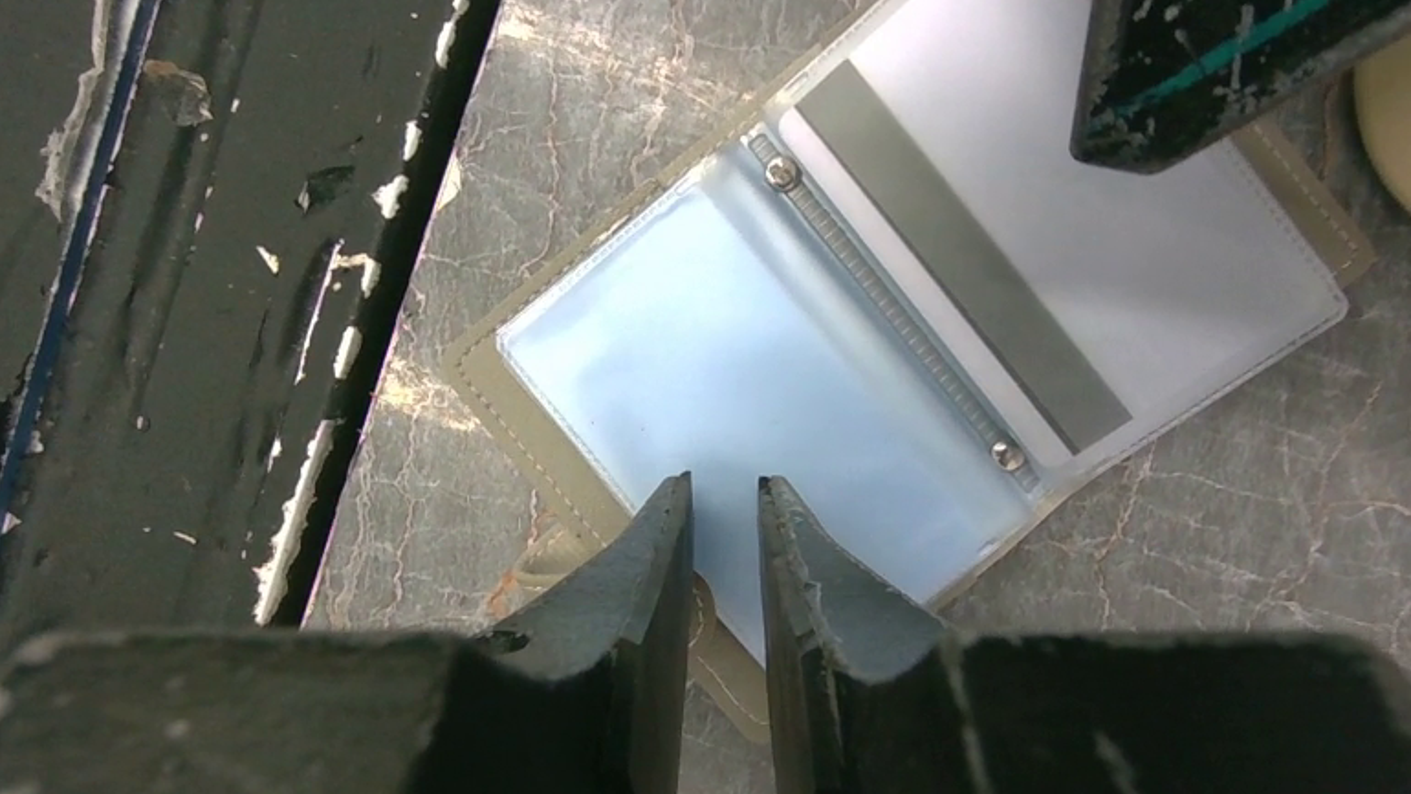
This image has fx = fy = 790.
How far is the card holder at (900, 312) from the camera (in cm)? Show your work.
True size ≈ 9.8 cm
Opposite edges: (749, 114), (1061, 499)
Size in pixels = √((1061 − 749)² + (499 − 114)²) = 496 px
Distance from the camera = focal length × true size / size in pixels = 790 × 9.8 / 496 = 15.6 cm
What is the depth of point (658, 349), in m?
0.15
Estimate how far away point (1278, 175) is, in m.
0.16
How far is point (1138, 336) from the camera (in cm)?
14.8
